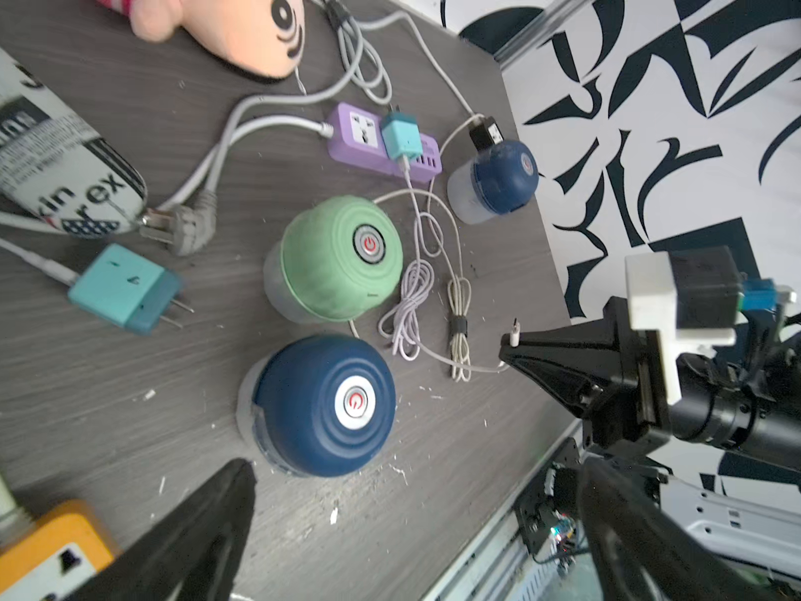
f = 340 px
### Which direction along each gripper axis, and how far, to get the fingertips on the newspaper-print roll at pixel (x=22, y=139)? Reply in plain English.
The hand-frame displacement from the fingertips to the newspaper-print roll at pixel (x=22, y=139) is 21.3 cm left, 7.3 cm up and 13.7 cm forward.

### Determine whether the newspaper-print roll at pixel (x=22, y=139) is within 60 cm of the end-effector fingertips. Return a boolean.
True

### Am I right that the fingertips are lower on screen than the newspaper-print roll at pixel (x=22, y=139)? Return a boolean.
True.

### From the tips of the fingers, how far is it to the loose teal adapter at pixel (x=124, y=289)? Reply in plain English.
The separation between the fingertips and the loose teal adapter at pixel (x=124, y=289) measures 22.1 cm.

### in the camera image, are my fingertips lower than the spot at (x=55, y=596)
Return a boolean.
False.

